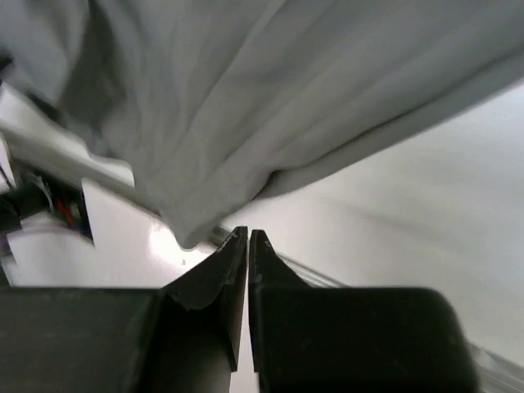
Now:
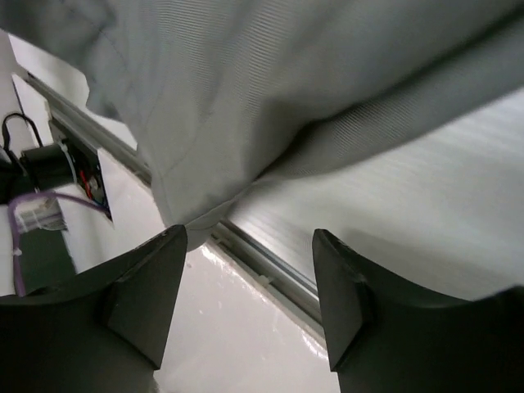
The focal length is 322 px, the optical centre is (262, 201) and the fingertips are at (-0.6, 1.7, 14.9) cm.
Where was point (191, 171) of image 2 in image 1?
[204, 198]
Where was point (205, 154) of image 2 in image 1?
[217, 189]
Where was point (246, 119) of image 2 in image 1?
[252, 173]
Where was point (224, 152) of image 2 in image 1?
[233, 188]
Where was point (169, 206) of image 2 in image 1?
[184, 221]
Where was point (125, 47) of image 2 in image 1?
[137, 115]
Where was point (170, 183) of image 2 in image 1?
[186, 207]
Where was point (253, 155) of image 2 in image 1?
[253, 189]
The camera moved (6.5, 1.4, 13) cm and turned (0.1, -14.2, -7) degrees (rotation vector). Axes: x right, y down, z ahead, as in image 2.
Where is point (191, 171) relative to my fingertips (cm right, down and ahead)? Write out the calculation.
In image 1: (204, 198)
Lens distortion: small
With the camera's turn undone = (204, 198) rotated by (-0.1, 14.2, 7) degrees = (285, 196)
Disparity in x = 285 - 191 = 94 px
Pixels from centre = 285 - 262 = 23 px
Depth = (focal length · move right - pixels from centre · move ahead) / disparity = (322 · 6.5 - 23 · 13) / 94 = (2093 - 299) / 94 = 1794 / 94 = 19.1 cm
Right of the camera = (x - centre x) · depth / focal length = (191 - 262) · 19.1 / 322 = -4.2 cm
Down from the camera = (y - centre y) · depth / focal length = (171 - 201) · 19.1 / 322 = -1.8 cm
Offset = (right, down, depth) - fingertips = (-4.2, -1.8, 19.1) - (-0.6, 1.7, 14.9) = (-3.6, -3.5, 4.2) cm
Would the fingertips close on that exact spot? no
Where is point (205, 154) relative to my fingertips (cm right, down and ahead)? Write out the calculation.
In image 1: (217, 189)
Lens distortion: small
With the camera's turn undone = (217, 189) rotated by (-0.1, 14.2, 7) degrees = (299, 189)
Disparity in x = 299 - 205 = 94 px
Pixels from centre = 299 - 262 = 37 px
Depth = (focal length · move right - pixels from centre · move ahead) / disparity = (322 · 6.5 - 37 · 13) / 94 = (2093 - 481) / 94 = 1612 / 94 = 17.1 cm
Right of the camera = (x - centre x) · depth / focal length = (205 - 262) · 17.1 / 322 = -3.0 cm
Down from the camera = (y - centre y) · depth / focal length = (154 - 201) · 17.1 / 322 = -2.5 cm
Offset = (right, down, depth) - fingertips = (-3.0, -2.5, 17.1) - (-0.6, 1.7, 14.9) = (-2.4, -4.2, 2.2) cm
Would the fingertips close on that exact spot? no
